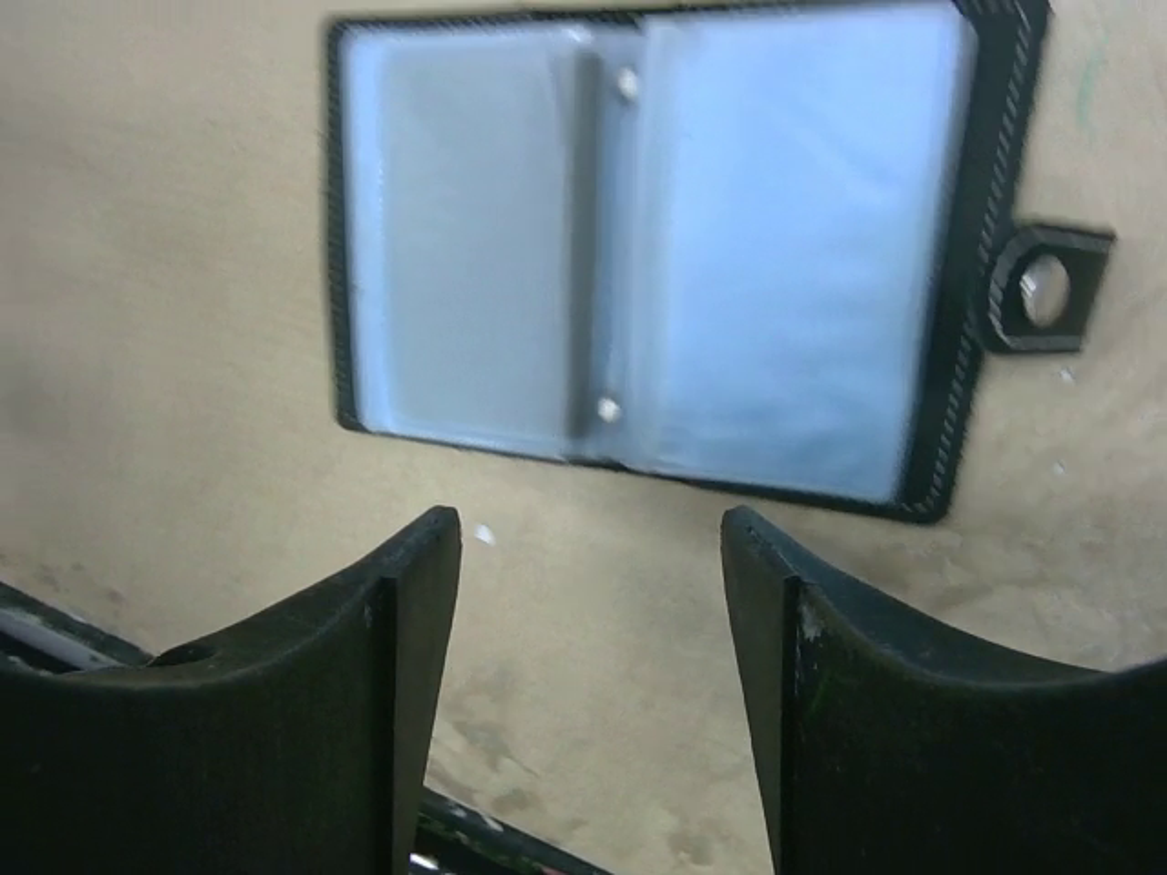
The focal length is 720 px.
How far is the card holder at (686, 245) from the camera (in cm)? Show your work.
Actual size ≈ 16.0 cm
Opposite edges: (329, 260), (1025, 260)
Size in the image = 1025 - 329 = 696 px
Depth = focal length · actual size / size in the image = 720 · 16.0 / 696 = 16.6 cm
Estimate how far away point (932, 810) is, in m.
0.062
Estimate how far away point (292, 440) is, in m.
0.215
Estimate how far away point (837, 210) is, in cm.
14.0
